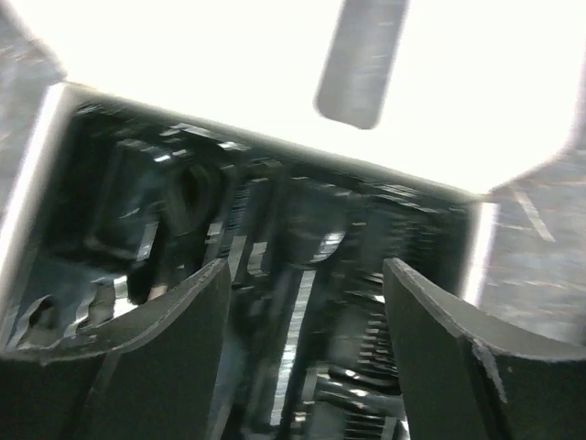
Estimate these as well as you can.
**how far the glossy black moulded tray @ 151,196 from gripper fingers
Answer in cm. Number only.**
15.8

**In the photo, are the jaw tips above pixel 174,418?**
yes

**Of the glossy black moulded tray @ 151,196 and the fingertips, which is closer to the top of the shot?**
the glossy black moulded tray @ 151,196

